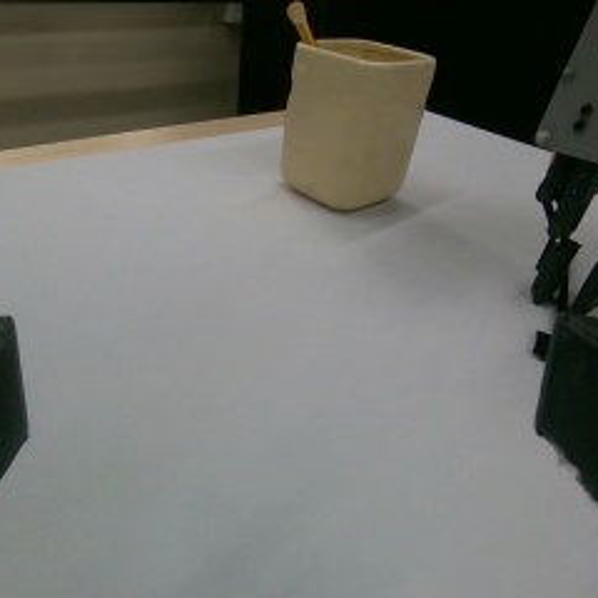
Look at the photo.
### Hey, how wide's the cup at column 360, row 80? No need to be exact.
About 0.10 meters across.

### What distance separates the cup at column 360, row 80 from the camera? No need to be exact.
About 0.36 meters from the camera.

